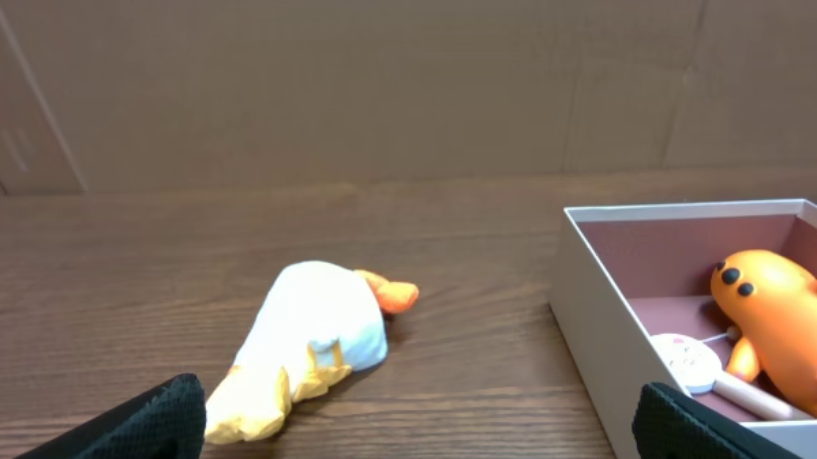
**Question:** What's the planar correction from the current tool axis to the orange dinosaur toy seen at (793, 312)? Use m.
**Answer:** 0.238 metres to the right and 0.093 metres down

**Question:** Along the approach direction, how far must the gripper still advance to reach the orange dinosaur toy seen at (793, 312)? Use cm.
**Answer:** 16.3 centimetres

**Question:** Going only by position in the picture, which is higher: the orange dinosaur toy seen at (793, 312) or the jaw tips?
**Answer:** the orange dinosaur toy seen at (793, 312)

